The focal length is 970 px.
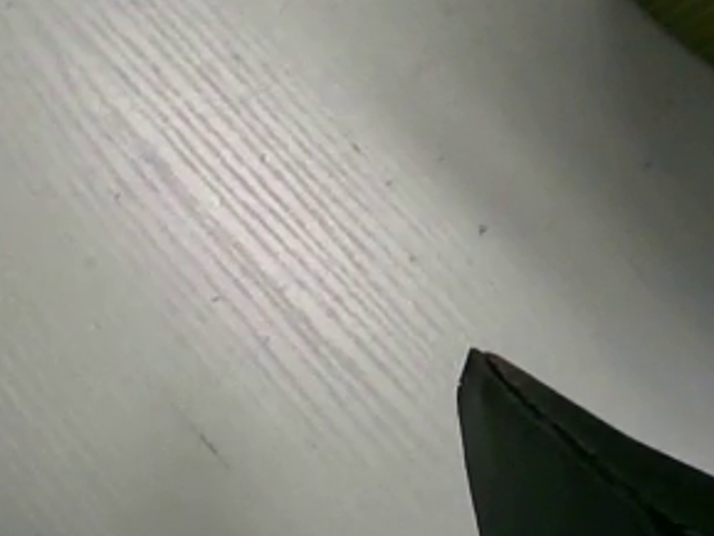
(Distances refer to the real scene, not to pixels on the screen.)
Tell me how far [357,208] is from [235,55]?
0.057 meters

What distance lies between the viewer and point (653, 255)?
0.304 meters

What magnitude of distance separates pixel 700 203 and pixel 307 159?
122 millimetres

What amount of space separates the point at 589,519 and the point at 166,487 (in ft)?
0.610

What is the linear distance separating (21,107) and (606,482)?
0.219 m

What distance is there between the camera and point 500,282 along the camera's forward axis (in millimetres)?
293

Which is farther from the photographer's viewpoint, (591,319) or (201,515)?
(591,319)

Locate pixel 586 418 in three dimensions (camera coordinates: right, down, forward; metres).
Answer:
(0.027, 0.018, 0.120)

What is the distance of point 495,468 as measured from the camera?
0.135 metres

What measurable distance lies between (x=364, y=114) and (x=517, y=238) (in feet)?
0.192

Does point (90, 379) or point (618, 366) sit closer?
point (90, 379)

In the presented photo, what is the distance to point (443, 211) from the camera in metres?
0.292

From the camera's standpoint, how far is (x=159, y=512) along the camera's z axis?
0.265 metres

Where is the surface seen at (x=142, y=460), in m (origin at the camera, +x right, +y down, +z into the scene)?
(-0.060, 0.054, 0.266)

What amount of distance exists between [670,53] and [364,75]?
97 millimetres

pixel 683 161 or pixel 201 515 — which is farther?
pixel 683 161

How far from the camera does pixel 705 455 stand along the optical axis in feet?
0.988

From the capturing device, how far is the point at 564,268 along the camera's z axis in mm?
298

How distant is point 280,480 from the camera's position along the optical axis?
273 millimetres

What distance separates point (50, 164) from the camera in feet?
0.881

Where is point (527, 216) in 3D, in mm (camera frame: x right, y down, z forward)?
(50, -15, 297)
